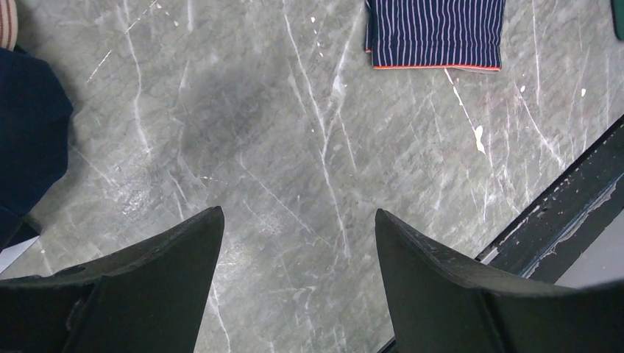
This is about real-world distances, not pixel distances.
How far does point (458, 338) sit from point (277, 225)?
0.767 feet

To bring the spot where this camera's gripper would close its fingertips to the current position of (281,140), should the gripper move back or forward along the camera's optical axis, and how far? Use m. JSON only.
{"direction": "forward", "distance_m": 0.131}

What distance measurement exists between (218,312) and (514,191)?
36.3cm

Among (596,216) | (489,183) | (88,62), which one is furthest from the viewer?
(596,216)

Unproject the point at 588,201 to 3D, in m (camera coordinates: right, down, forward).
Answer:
(0.383, 0.031, 0.434)

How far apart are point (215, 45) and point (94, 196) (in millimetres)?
149

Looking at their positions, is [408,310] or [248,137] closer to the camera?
[408,310]

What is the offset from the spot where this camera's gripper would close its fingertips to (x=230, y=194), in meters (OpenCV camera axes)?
(-0.063, -0.004, 0.123)

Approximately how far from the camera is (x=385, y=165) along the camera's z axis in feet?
1.049

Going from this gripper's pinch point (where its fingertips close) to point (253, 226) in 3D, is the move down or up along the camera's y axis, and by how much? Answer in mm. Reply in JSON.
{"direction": "down", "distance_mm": 25}

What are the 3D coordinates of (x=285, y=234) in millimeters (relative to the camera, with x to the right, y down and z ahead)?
(-23, 52, 295)

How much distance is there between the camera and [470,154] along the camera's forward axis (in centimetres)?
35.4

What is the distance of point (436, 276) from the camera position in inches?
3.01

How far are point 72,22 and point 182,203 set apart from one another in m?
0.149

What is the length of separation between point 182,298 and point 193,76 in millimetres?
196

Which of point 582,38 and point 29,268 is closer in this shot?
point 29,268

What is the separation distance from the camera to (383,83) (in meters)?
0.305

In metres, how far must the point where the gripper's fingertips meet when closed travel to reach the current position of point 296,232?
0.153

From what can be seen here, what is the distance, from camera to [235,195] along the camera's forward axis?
27.4 cm

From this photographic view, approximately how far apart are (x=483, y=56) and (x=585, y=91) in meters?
0.194

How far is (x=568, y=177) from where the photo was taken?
0.414 m

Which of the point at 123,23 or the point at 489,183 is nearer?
the point at 123,23

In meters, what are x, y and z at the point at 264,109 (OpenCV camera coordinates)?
(-0.040, -0.059, 0.272)

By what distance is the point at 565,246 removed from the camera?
0.426 meters

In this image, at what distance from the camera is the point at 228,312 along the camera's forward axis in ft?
0.944

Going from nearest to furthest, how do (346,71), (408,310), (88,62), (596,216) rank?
1. (408,310)
2. (88,62)
3. (346,71)
4. (596,216)

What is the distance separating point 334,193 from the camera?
1.002 ft
